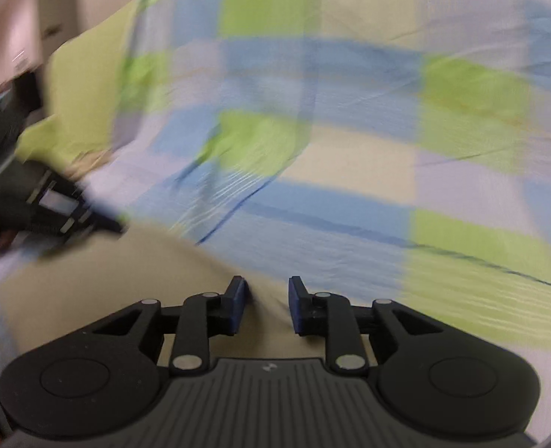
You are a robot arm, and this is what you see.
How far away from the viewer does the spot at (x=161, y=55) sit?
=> That's 51.3 centimetres.
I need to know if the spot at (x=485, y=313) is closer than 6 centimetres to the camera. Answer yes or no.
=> No
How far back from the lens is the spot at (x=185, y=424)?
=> Somewhere near 3.9 centimetres.
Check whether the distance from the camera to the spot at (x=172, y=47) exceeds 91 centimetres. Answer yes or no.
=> No
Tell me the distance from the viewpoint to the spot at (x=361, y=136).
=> Approximately 38.7 centimetres.
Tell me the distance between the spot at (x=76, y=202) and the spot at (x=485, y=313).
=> My estimate is 38.6 centimetres.
